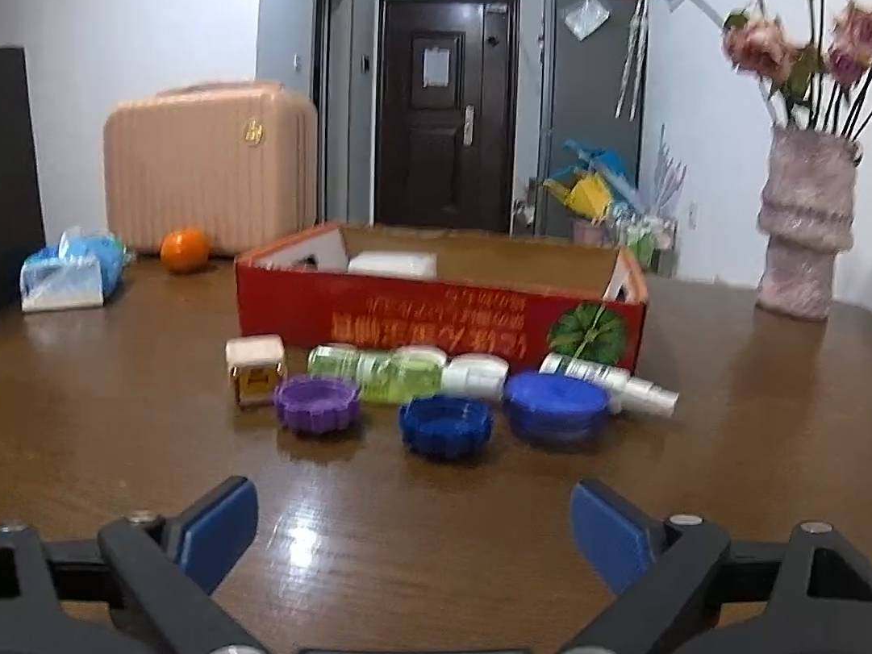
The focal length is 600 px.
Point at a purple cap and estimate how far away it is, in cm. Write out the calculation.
Position in the image: (319, 401)
Opposite edges: (273, 405), (359, 405)
Size in pixels = 359 − 273 = 86 px
Real size ≈ 5.2 cm
Distance = focal length × real size / size in pixels = 600 × 5.2 / 86 = 36.3 cm
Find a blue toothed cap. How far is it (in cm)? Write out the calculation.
Position in the image: (444, 423)
Opposite edges: (399, 428), (492, 428)
Size in pixels = 492 − 399 = 93 px
Real size ≈ 5.2 cm
Distance = focal length × real size / size in pixels = 600 × 5.2 / 93 = 33.5 cm
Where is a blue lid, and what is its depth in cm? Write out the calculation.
Position in the image: (556, 405)
Opposite edges: (502, 405), (608, 412)
Size in pixels = √((608 − 502)² + (412 − 405)²) = 106 px
Real size ≈ 6.4 cm
Distance = focal length × real size / size in pixels = 600 × 6.4 / 106 = 36.2 cm
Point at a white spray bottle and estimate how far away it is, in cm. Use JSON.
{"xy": [609, 382], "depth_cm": 38.0}
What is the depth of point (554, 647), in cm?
20.5
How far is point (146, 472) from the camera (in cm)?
30.7
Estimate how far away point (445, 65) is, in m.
4.609
